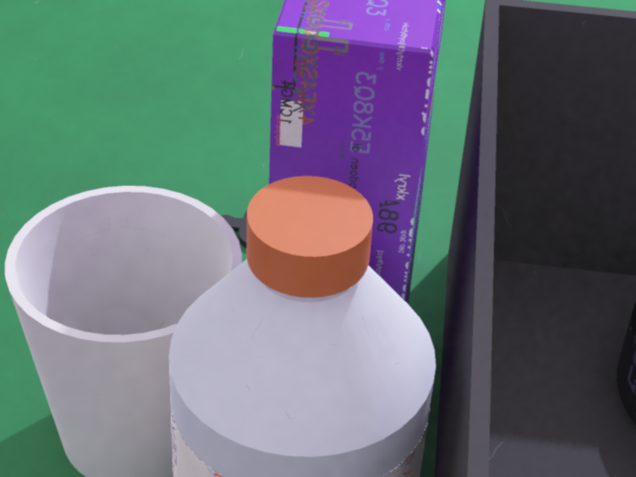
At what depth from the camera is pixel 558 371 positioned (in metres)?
0.488

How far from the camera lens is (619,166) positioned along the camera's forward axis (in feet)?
1.631

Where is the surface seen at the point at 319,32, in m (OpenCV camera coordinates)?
(0.000, -0.051, 0.328)

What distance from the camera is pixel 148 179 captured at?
56.9 cm

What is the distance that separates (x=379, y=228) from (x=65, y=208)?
11.8cm

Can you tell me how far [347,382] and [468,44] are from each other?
14.78 inches

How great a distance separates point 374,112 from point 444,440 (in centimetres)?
12.6

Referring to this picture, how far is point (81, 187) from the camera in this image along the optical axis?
56.3cm

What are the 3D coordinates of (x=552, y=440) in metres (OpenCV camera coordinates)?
(0.082, 0.071, 0.462)

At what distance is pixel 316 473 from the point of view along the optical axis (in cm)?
32.2

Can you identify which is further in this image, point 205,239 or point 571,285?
point 571,285

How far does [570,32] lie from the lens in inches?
18.22

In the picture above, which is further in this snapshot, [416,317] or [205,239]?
[205,239]

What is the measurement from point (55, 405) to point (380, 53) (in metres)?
0.170

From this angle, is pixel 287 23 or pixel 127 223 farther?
pixel 127 223

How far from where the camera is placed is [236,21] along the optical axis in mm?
669

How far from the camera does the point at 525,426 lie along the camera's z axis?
0.467 meters
